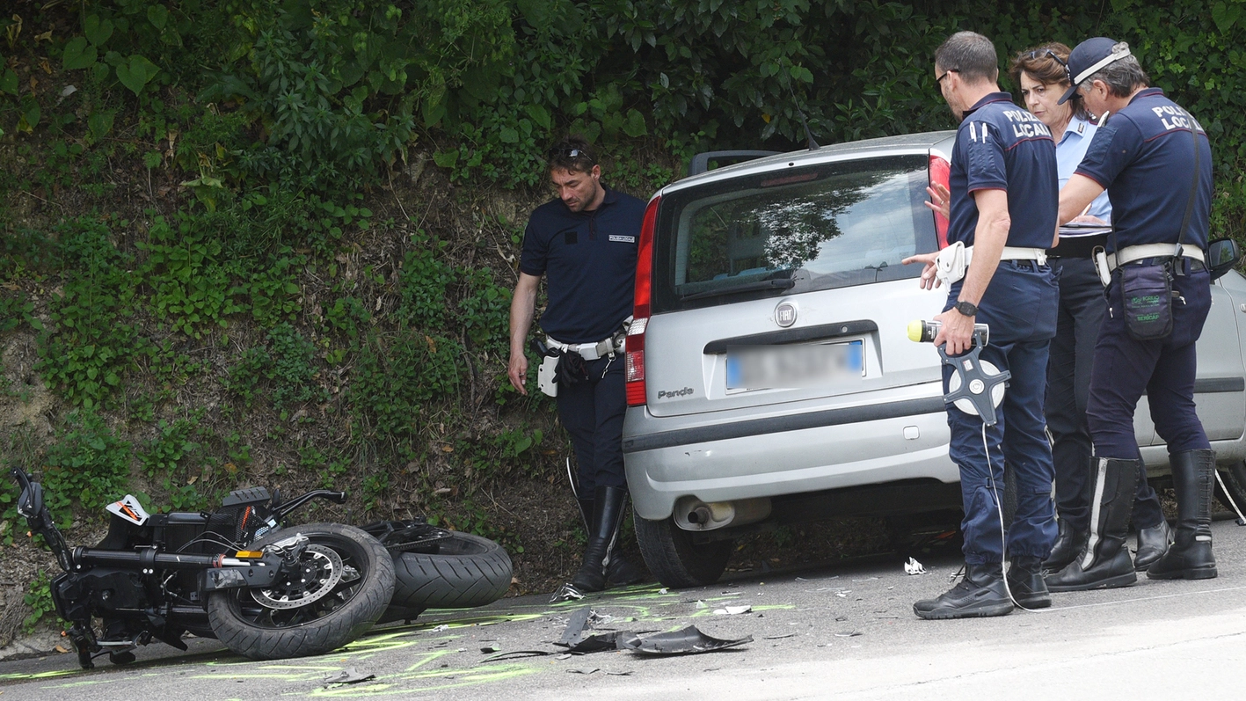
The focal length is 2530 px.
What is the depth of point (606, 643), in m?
8.031
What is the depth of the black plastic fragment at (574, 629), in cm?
892.2
